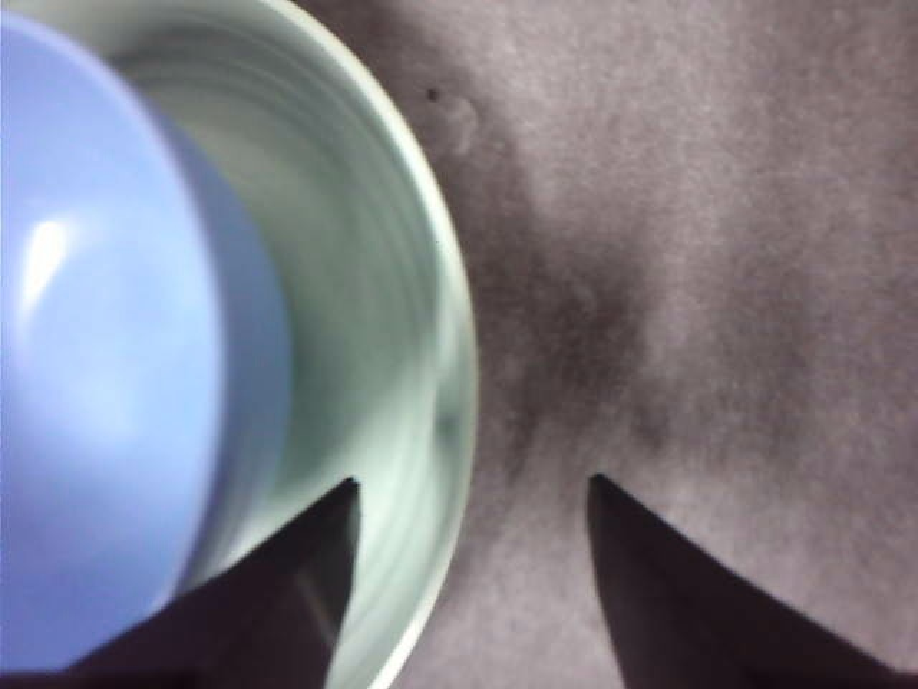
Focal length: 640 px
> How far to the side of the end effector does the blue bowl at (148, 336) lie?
81 millimetres to the left.
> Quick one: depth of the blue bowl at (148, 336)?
Roughly 161 millimetres from the viewpoint.
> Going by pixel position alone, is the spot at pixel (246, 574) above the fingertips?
No.
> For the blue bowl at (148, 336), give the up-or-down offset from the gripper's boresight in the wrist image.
Jog 15 millimetres up.
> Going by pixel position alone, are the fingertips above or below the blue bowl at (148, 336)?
The fingertips appear below the blue bowl at (148, 336) in the picture.
